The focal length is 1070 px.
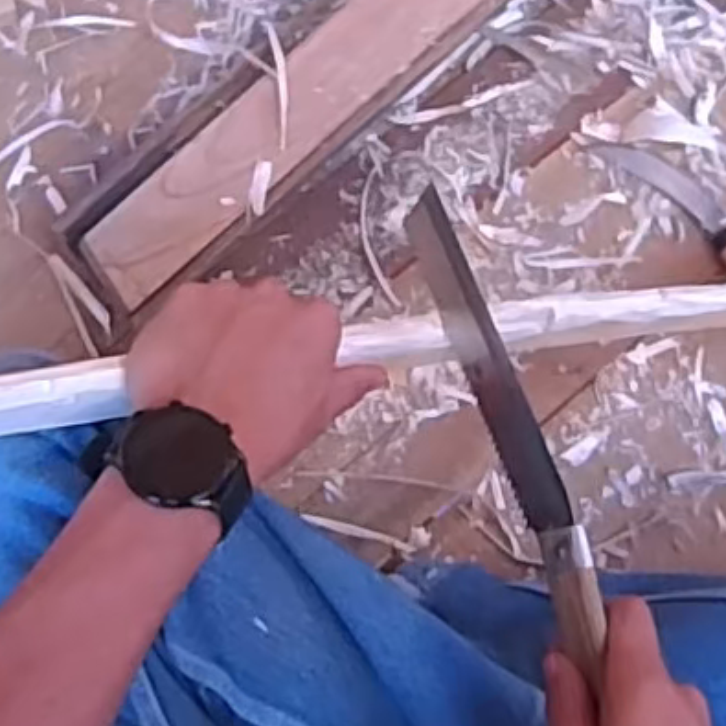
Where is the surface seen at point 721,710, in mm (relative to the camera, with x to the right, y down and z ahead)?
(175, 171, 526)

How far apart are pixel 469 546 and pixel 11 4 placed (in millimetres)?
501

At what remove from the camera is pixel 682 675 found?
21.17 inches

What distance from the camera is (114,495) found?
1.362 ft

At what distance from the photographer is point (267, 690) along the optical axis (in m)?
0.507

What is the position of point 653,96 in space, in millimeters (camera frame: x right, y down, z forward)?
(211, -194, 793)

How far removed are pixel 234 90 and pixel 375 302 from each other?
0.566 feet

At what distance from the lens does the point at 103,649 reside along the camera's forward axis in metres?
0.391

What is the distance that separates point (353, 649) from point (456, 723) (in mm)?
62

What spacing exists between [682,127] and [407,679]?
0.469m

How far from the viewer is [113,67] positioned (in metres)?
0.781

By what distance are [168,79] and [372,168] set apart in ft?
0.533

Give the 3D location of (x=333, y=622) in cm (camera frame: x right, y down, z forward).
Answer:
(-1.5, 12.9, 52.7)

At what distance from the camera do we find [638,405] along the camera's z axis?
2.437ft

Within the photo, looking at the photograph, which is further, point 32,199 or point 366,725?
point 32,199

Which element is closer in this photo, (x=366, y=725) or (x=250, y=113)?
(x=366, y=725)

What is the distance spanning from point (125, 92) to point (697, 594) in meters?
0.518

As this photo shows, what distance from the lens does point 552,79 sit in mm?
795

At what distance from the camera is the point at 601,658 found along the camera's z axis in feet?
1.468

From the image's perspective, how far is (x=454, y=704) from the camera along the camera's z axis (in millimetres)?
524
